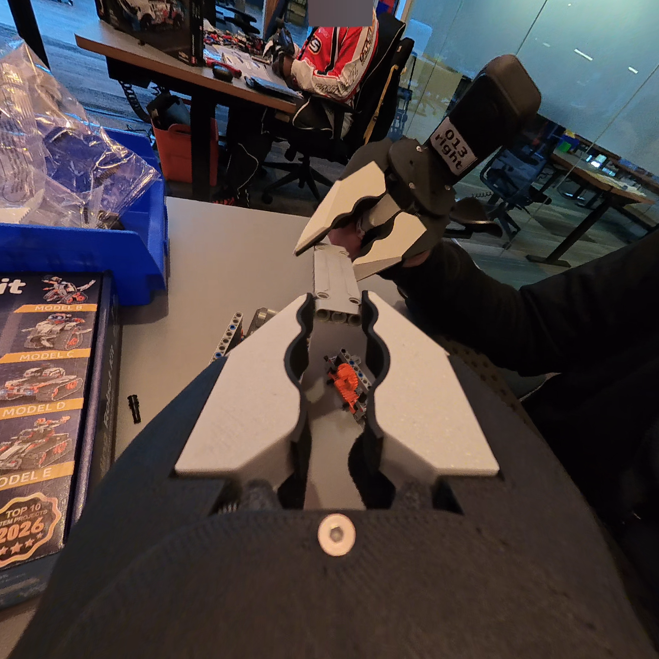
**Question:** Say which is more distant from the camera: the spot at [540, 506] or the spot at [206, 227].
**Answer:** I think the spot at [206, 227].

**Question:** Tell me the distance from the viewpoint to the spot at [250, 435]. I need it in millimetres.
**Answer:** Around 70 mm.

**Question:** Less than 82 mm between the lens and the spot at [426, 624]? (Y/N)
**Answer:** Y.

